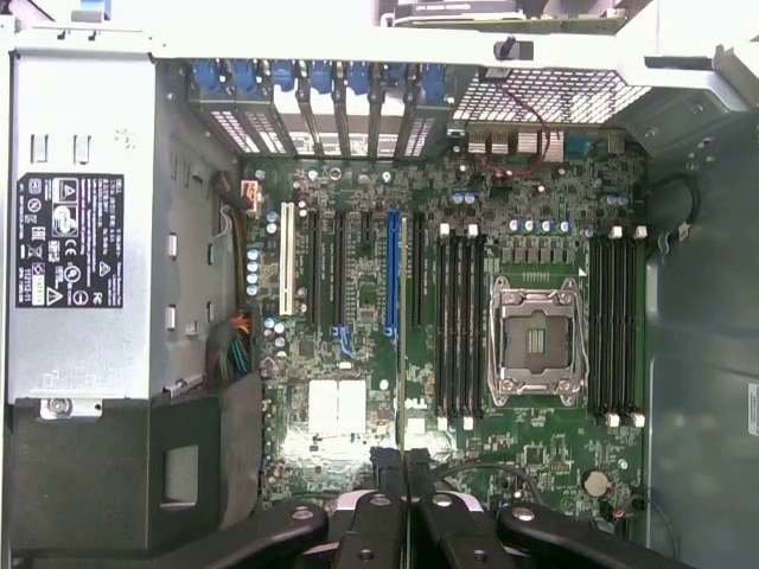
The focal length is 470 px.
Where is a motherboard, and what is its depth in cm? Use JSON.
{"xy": [425, 319], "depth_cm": 37.3}
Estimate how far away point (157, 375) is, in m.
0.231
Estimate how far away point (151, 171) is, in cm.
22.4
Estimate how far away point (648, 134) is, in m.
0.313
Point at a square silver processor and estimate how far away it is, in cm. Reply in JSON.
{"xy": [536, 344], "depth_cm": 37.3}
